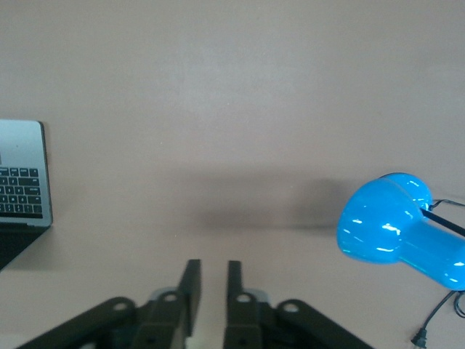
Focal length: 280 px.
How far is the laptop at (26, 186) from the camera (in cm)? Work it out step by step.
Physical size ~ 23.5 cm
Opposite edges: (26, 121), (26, 247)
Apparent size = 247 - 121 = 126 px
Distance = focal length * physical size / apparent size = 280 * 23.5 / 126 = 52.2 cm
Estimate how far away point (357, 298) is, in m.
0.606
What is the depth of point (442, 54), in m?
0.507
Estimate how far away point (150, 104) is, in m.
0.526
